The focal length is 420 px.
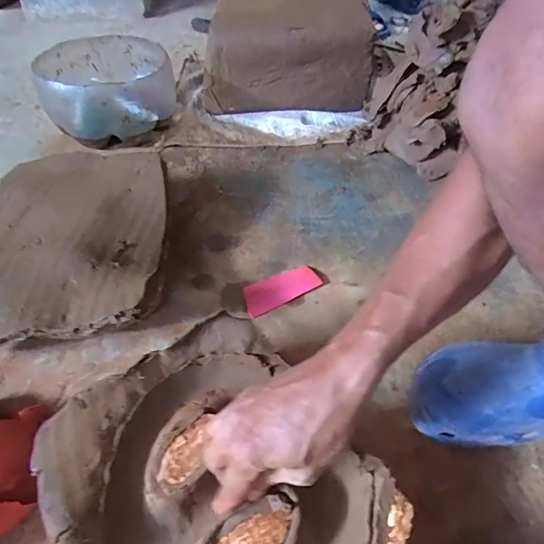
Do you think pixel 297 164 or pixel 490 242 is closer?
pixel 490 242

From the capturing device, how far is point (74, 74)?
2.819 ft

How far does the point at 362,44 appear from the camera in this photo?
2.613 ft

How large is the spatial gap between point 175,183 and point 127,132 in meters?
0.15

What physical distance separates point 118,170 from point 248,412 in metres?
0.44

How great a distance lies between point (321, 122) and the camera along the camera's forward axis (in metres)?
0.83

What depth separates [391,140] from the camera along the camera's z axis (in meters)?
0.77

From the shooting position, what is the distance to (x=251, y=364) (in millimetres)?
439

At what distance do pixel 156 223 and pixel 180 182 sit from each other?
17.6 cm

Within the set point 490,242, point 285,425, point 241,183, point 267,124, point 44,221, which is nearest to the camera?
point 285,425

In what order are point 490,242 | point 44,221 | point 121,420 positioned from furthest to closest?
1. point 44,221
2. point 121,420
3. point 490,242

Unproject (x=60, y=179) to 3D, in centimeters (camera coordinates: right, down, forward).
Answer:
(-30.0, -13.1, 59.6)

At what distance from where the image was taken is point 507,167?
0.19 meters

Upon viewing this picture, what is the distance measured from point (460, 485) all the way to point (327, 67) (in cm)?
71.8

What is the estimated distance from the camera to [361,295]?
1.869 feet

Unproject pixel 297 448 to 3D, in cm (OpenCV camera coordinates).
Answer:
(1.8, 12.3, 29.1)

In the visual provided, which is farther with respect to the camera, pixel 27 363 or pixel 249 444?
pixel 27 363

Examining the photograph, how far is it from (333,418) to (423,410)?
172 millimetres

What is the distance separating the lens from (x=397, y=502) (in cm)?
34.3

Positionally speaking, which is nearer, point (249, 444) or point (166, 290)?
point (249, 444)

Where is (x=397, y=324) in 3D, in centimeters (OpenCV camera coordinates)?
(9.3, 3.9, 30.9)

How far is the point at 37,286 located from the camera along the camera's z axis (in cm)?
48.8

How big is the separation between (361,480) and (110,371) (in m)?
0.31
